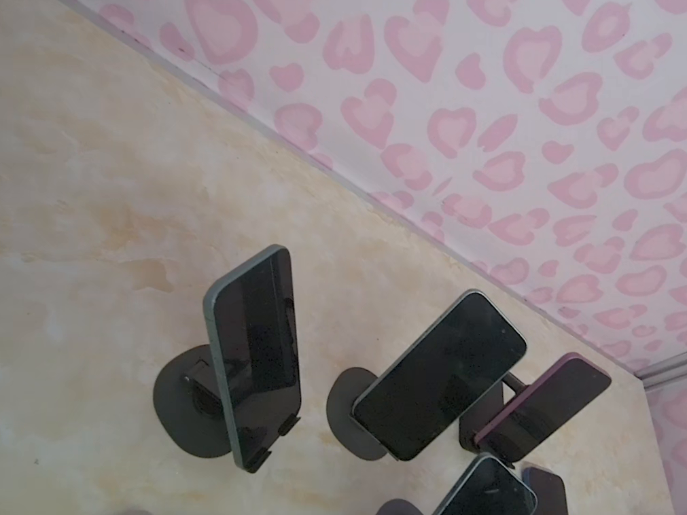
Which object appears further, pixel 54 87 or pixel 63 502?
pixel 54 87

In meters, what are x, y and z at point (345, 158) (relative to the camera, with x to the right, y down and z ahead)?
(0.006, -0.116, 0.605)

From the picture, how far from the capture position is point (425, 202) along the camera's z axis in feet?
2.079

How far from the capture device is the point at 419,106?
0.539 meters

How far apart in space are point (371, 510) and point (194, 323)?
0.722 ft

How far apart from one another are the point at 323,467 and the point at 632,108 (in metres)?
0.486

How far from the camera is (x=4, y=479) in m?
0.282

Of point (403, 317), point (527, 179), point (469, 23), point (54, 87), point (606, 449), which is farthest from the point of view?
point (606, 449)

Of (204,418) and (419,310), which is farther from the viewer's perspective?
(419,310)

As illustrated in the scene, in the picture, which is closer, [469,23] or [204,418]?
[204,418]

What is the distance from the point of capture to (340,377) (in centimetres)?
44.3

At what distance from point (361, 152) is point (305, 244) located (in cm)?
15.7

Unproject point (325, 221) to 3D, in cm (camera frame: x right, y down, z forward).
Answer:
(-1.8, -3.7, 54.0)

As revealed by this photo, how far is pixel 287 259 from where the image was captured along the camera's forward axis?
30.4cm

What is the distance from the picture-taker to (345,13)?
486 mm

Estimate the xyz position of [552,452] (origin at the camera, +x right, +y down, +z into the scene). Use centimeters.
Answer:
(28.3, 24.5, 56.6)

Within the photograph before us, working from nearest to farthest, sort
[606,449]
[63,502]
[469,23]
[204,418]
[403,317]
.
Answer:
[63,502] → [204,418] → [469,23] → [403,317] → [606,449]

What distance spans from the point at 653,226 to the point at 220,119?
1.884 ft

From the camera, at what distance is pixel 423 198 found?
2.065 ft

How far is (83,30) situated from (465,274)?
0.503 metres

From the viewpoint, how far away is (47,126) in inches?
16.33

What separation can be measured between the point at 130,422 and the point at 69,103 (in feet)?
0.882

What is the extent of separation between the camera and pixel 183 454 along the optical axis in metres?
0.337
